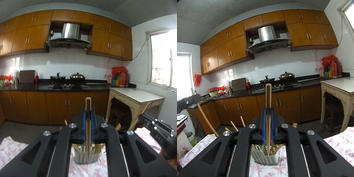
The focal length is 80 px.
### The spot at pixel column 303, row 52 is how far from the camera, in meters? Reply in plain English.
Roughly 1.65 metres.

### Which is closer to the camera if you compare the spot at pixel column 301, row 59 and the perforated holder at column 267, row 158? Reply in plain English.
The perforated holder at column 267, row 158, it seems.

### Range to the spot at pixel column 215, row 30, in meters? Reply in plain English.
Depth: 1.65 metres.

